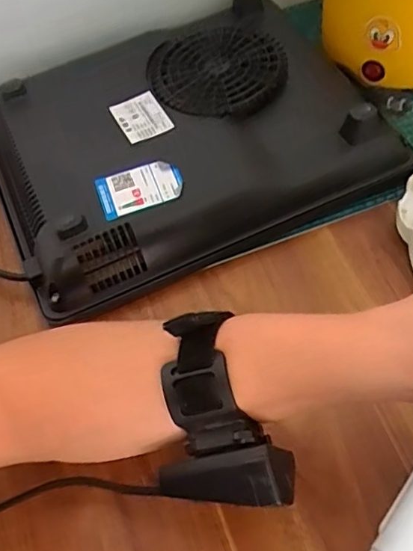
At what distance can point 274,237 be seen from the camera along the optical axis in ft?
1.538

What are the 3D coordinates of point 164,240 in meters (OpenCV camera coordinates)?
(-0.034, -0.029, 0.453)

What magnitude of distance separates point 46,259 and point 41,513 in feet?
0.611

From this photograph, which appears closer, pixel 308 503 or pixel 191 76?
pixel 308 503

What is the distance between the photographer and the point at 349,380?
0.250m

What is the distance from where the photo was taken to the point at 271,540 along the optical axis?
0.337 metres

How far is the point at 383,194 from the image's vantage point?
1.574 feet

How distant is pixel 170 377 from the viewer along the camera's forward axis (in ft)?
0.926

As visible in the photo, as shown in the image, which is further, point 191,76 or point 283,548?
point 191,76

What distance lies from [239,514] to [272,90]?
356 mm

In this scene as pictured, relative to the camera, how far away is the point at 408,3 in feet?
1.548

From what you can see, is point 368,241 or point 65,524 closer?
point 65,524

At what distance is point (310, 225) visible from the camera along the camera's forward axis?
0.474 metres

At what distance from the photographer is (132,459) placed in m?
0.335

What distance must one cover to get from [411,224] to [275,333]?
0.721 ft

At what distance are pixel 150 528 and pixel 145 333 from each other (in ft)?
0.457

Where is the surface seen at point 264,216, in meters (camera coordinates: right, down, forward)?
(0.049, -0.049, 0.463)

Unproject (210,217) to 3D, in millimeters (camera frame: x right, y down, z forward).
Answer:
(3, -48, 459)

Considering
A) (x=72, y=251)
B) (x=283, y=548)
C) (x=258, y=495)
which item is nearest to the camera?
(x=258, y=495)

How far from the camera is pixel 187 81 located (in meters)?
0.513

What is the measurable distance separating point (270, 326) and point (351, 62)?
0.385 m

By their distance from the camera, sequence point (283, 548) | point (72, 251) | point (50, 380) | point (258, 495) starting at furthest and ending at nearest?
1. point (72, 251)
2. point (283, 548)
3. point (50, 380)
4. point (258, 495)

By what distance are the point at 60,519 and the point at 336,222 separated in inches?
12.60
